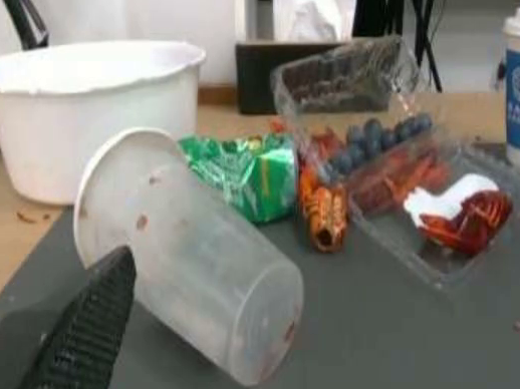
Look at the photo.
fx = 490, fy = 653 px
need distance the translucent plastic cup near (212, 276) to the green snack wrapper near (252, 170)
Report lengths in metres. roughly 0.164 m
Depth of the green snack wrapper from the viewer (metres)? roughly 0.416 m
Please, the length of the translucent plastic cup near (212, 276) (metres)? roughly 0.151 m
